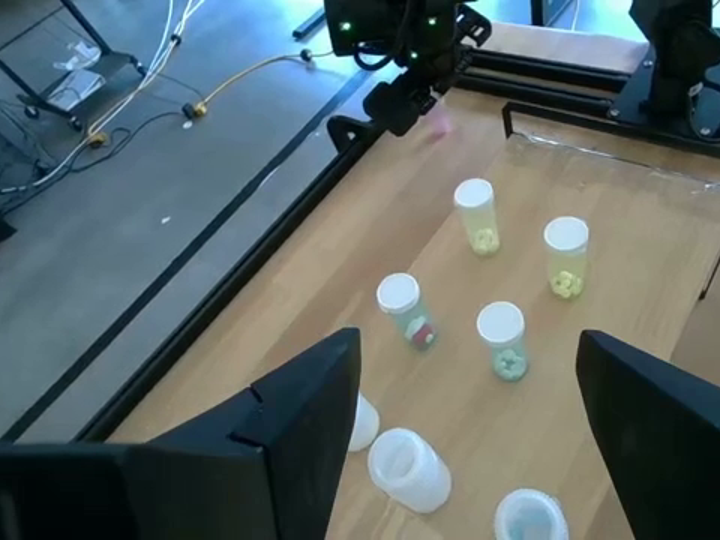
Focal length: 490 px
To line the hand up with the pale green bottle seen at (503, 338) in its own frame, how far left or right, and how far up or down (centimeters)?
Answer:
The gripper should go 3.2 centimeters right and 6.9 centimeters down.
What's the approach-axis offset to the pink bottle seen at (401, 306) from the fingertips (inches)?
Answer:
That'd be 6.9 inches.
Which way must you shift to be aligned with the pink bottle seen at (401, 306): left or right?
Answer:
The answer is left.
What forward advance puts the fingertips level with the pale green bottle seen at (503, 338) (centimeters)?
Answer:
Looks like 14.3 centimeters.
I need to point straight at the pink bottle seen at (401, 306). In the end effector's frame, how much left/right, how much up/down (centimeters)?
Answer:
To center the pink bottle seen at (401, 306) on the tool axis, the gripper moves 2.5 centimeters left and 6.4 centimeters down.
